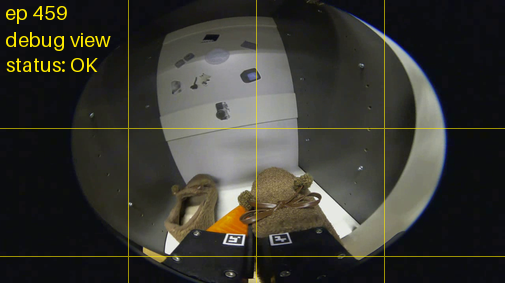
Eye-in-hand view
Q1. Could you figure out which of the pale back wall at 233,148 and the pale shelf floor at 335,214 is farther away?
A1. The pale back wall

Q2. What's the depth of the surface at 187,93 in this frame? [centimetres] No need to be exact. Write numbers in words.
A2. Twenty-four centimetres

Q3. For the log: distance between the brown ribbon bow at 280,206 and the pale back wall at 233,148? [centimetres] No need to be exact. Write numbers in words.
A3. Twenty-two centimetres

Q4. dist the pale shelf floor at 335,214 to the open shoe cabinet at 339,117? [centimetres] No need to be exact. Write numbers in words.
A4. Nineteen centimetres

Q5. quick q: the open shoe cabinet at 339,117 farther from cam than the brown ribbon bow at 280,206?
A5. Yes

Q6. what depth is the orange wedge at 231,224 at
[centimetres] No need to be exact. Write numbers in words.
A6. Nine centimetres

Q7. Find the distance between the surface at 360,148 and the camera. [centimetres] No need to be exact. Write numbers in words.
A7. Thirteen centimetres

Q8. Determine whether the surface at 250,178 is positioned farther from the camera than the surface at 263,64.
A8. Yes

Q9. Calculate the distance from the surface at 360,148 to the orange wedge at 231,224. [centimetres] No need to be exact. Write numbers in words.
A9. Eighteen centimetres

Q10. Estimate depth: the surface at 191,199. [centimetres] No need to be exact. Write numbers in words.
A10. Twenty centimetres

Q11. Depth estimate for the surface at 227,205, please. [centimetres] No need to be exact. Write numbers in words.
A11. Twenty-four centimetres

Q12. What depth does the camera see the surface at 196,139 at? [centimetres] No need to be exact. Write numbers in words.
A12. Twenty-eight centimetres

